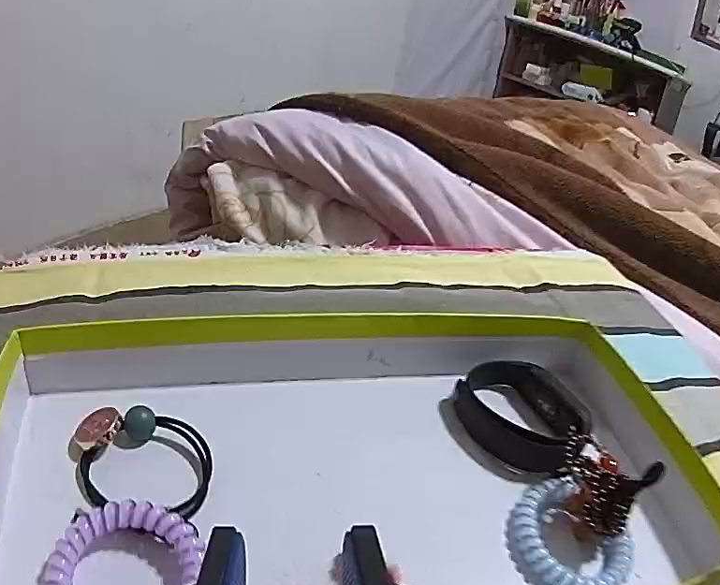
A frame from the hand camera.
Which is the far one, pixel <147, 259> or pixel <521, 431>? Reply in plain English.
Pixel <147, 259> sits farther back.
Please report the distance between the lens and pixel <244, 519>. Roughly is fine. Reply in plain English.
Around 19 cm.
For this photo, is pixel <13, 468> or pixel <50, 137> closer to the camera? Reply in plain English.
It's pixel <13, 468>.
